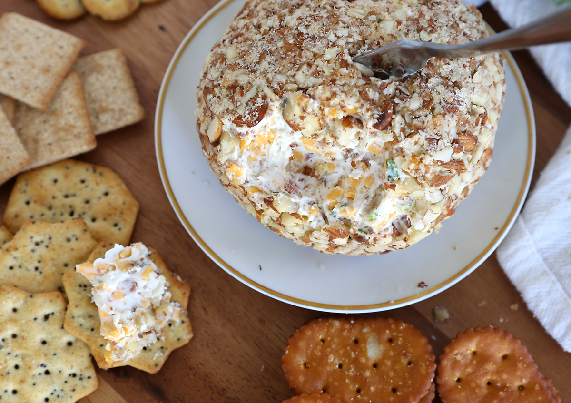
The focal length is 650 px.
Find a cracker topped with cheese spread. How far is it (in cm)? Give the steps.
Location: (128, 306)
Edge pixels: (84, 263), (171, 351)
Size in pixels = √((171 - 84)² + (351 - 263)²) = 124 px
Actual size ≈ 4.8 cm
Depth = focal length × actual size / size in pixels = 650 × 4.8 / 124 = 25.2 cm
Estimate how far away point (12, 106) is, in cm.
27.5
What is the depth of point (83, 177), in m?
0.272
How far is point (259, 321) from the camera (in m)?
0.264
